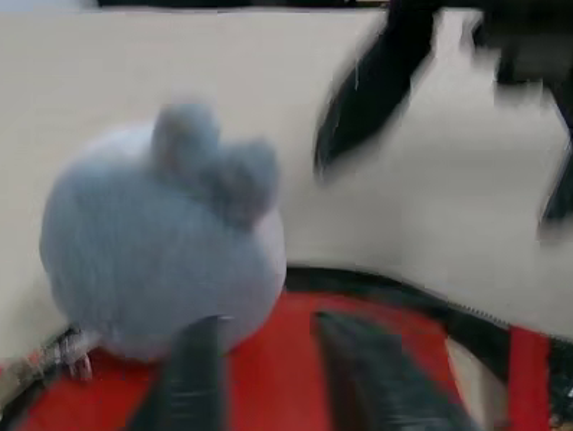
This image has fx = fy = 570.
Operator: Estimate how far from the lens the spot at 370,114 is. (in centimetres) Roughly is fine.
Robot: The depth is 21cm.
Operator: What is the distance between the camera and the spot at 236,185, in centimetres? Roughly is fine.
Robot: It's roughly 14cm from the lens.
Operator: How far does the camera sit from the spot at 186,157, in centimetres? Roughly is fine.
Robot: It's about 14cm away.
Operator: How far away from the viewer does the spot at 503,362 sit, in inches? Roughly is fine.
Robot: I'd say 8in.
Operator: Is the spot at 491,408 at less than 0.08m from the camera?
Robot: No.
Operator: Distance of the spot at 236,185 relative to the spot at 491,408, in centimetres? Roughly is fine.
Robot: My estimate is 11cm.
